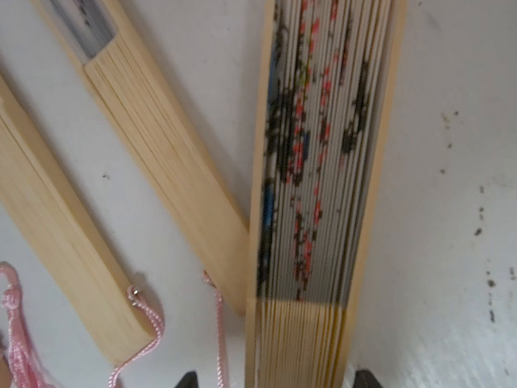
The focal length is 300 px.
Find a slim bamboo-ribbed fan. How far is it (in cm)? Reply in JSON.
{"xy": [336, 12], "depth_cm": 8.7}
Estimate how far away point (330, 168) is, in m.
0.093
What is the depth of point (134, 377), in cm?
12.3
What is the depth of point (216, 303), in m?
0.115
